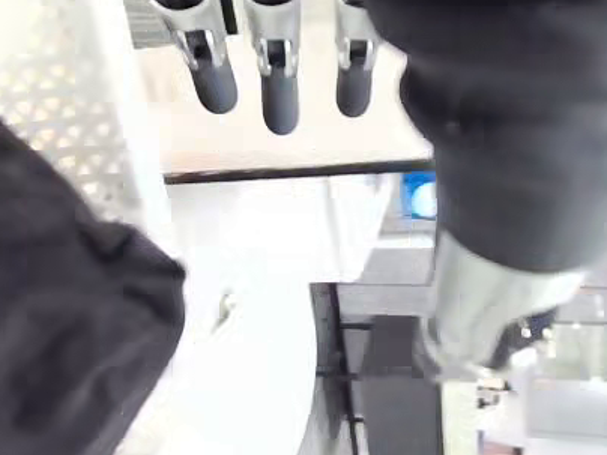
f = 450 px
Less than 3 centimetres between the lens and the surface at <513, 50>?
Nope
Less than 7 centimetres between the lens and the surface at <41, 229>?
Nope
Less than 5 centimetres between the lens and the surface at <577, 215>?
Nope
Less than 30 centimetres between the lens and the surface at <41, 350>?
Yep
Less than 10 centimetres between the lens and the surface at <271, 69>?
Nope
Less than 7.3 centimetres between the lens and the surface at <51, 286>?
Nope
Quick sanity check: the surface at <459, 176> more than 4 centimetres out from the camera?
Yep
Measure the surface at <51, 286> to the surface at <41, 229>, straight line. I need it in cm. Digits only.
1.8
